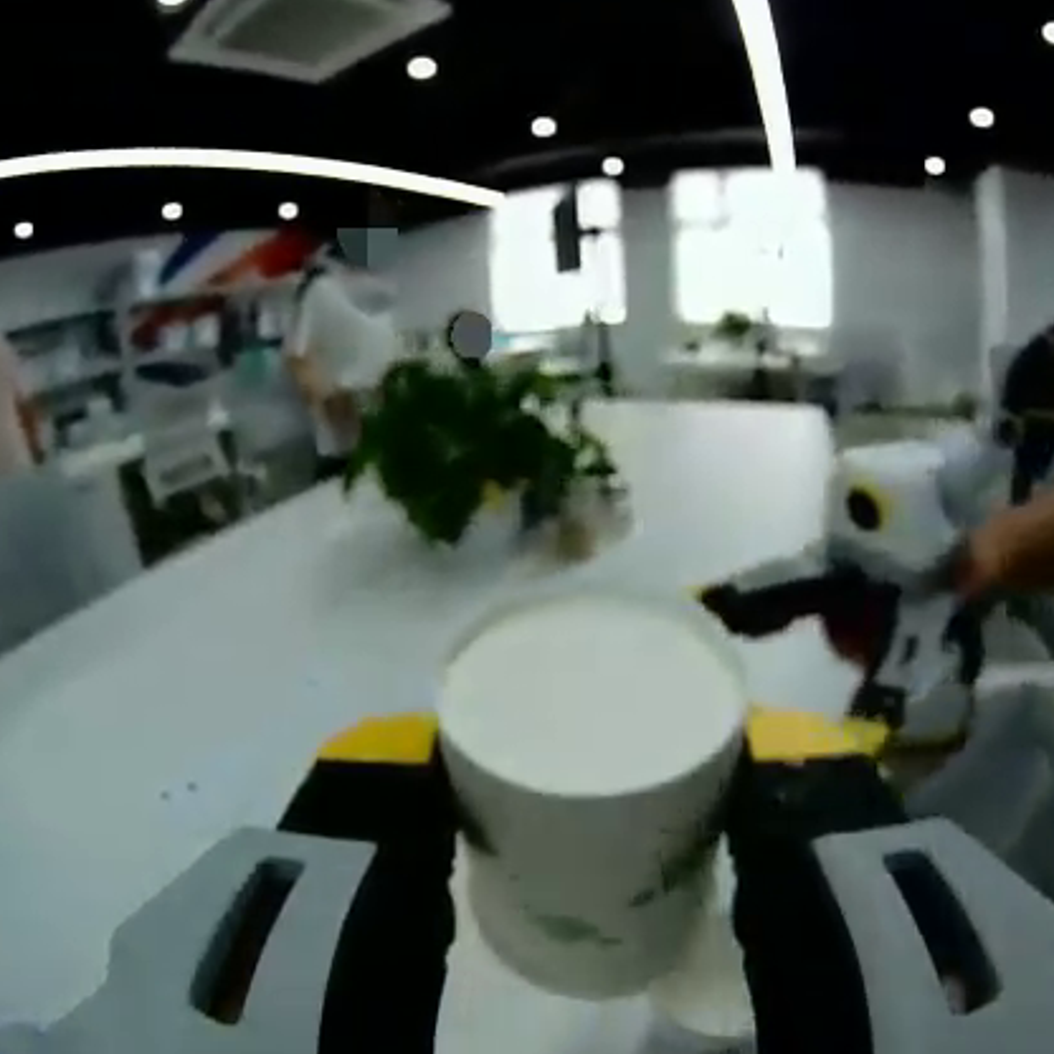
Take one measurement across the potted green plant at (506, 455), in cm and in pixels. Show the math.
Physical size ≈ 39.9 cm
Opposite edges: (357, 448), (612, 461)
Size in pixels = √((612 − 357)² + (461 − 448)²) = 255 px
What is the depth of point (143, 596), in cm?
71.4
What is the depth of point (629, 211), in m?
5.25
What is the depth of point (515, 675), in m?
0.09
